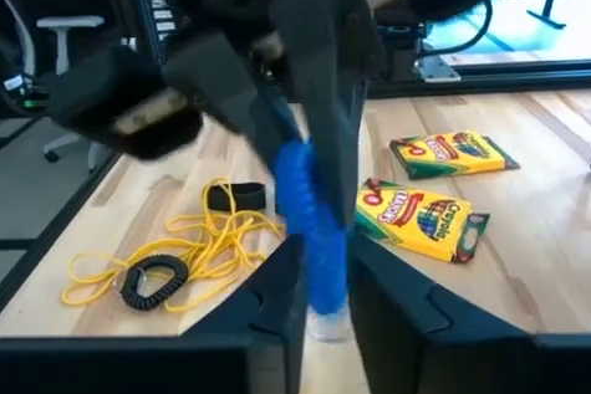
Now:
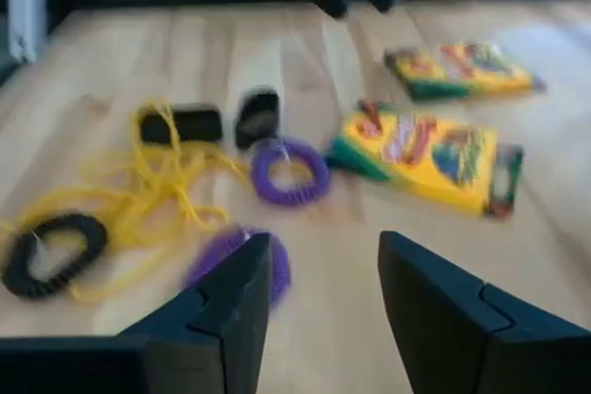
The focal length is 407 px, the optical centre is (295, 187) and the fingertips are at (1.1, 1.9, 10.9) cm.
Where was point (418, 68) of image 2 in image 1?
[415, 153]
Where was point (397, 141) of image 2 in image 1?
[393, 208]
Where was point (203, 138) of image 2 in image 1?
[252, 207]
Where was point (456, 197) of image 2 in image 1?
[432, 248]
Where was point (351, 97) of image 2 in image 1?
[364, 175]
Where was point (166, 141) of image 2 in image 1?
[226, 208]
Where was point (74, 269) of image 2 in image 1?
[169, 291]
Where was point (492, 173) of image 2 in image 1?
[461, 231]
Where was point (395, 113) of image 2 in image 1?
[393, 187]
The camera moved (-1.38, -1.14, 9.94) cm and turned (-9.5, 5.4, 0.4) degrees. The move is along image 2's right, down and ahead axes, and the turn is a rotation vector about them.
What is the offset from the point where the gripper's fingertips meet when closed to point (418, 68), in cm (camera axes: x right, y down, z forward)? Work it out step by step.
Match in image 1: (415, 153)
Lens distortion: small
Without the rotation = (415, 153) rotated by (9.5, -5.4, -0.4) degrees = (376, 84)
Shift in x = 376 - 418 = -42 px
Pixels from centre = 376 - 295 = 81 px
Depth = (focal length · move right - pixels from centre · move ahead) / shift = (407 · (-1.38) - 81 · 9.94) / (-42) = (-561.66 - 805.14) / (-42) = -1366.8 / (-42) = 32.5 cm
Right of the camera ≈ 10.0 cm
Down from the camera ≈ -9.5 cm
From the fingertips = (right, down, depth) - fingertips = (10.0, -9.5, 32.5) - (1.1, 1.9, 10.9) = (8.9, -11.4, 21.6) cm
Between the fingers? no
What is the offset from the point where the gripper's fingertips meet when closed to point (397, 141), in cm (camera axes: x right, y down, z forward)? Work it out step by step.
Match in image 1: (393, 208)
Lens distortion: small
Without the rotation = (393, 208) rotated by (9.5, -5.4, -0.4) degrees = (353, 140)
Shift in x = 353 - 397 = -44 px
Pixels from centre = 353 - 295 = 58 px
Depth = (focal length · move right - pixels from centre · move ahead) / shift = (407 · (-1.38) - 58 · 9.94) / (-44) = (-561.66 - 576.52) / (-44) = -1138.18 / (-44) = 25.9 cm
Right of the camera = (x - centre x) · depth / focal length = (397 - 295) · 25.9 / 407 = 6.5 cm
Down from the camera = (y - centre y) · depth / focal length = (141 - 187) · 25.9 / 407 = -2.9 cm
From the fingertips = (right, down, depth) - fingertips = (6.5, -2.9, 25.9) - (1.1, 1.9, 10.9) = (5.4, -4.8, 15.0) cm
Between the fingers? no
